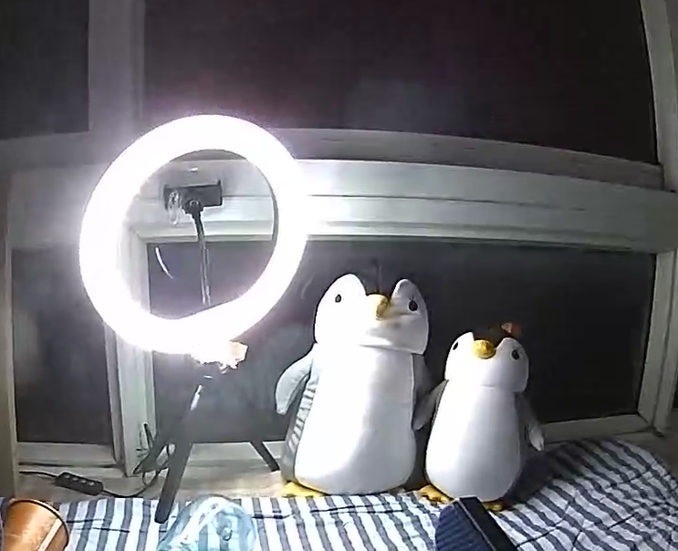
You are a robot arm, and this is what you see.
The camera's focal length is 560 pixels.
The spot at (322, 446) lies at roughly 25.8 in from the camera.
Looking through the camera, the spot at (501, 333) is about 25.9 in away.
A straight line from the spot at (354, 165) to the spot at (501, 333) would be 10.5 in long.
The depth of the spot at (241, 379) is 29.0 in.
